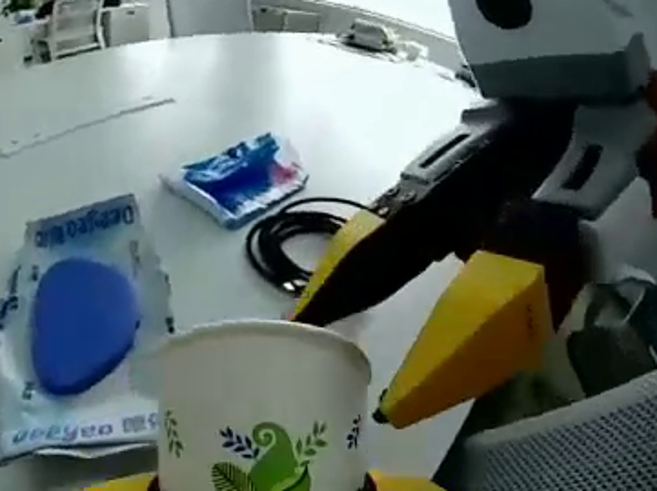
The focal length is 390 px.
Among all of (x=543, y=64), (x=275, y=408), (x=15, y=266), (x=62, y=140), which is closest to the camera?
(x=275, y=408)

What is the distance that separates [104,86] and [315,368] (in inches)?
28.67

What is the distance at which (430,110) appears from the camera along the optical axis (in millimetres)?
847

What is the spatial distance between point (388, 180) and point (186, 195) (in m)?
0.246

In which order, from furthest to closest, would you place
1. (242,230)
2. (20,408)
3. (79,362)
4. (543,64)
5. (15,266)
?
1. (242,230)
2. (15,266)
3. (79,362)
4. (20,408)
5. (543,64)

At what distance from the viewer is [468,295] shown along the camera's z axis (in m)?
0.084

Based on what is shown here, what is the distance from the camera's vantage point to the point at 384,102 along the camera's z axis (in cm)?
77.8

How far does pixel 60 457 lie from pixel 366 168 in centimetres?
44.0

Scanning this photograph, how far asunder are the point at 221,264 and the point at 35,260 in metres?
0.149

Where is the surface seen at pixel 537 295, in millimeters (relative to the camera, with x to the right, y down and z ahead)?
(48, 9, 78)

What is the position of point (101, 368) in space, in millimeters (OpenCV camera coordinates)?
(-129, 67, 183)

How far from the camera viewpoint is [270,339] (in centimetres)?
8.9

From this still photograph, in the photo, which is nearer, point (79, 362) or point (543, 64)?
point (543, 64)

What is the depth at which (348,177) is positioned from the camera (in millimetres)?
447

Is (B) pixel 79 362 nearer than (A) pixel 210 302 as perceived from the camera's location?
Yes

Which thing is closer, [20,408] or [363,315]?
[20,408]

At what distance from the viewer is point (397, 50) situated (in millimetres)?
1647

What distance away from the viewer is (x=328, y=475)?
79 mm

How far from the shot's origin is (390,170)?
1.627ft

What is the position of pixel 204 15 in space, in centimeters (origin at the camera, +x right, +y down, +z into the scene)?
(-46.8, -101.3, 137.9)

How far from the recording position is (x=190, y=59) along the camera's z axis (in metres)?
0.823

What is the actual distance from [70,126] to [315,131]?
355 mm

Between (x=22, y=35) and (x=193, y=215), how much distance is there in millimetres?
3492
